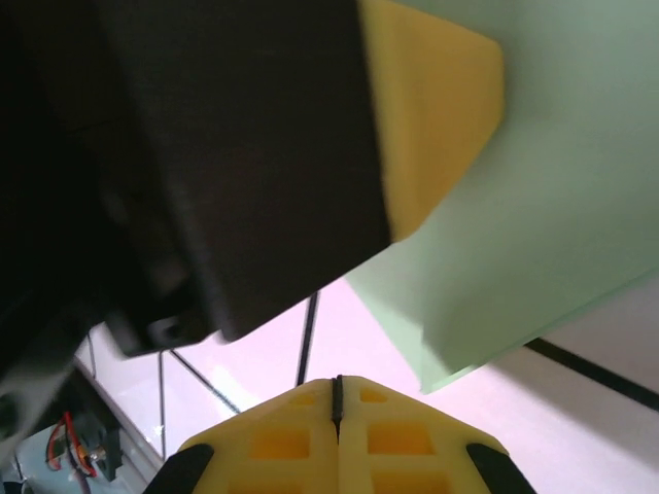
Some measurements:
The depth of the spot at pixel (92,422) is 31.3 centimeters.
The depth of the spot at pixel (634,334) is 7.9 centimeters.
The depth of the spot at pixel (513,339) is 9.5 centimeters.
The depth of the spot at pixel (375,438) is 7.1 centimeters.
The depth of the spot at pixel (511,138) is 8.5 centimeters.
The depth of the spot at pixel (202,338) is 7.4 centimeters.
